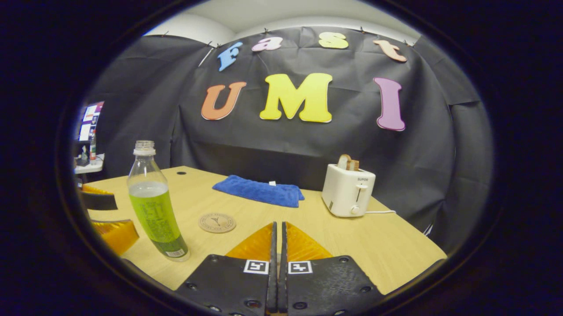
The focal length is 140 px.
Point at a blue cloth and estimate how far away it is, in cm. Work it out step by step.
Location: (259, 191)
Edge pixels: (216, 183), (304, 198)
Apparent size = √((304 − 216)² + (198 − 183)²) = 89 px
Physical size ≈ 36.3 cm
Depth = focal length × physical size ÷ apparent size = 140 × 36.3 ÷ 89 = 57.1 cm
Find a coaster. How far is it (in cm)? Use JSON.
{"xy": [217, 222], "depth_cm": 29.6}
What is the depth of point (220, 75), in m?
0.834
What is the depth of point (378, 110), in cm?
50.5
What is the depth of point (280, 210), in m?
0.428
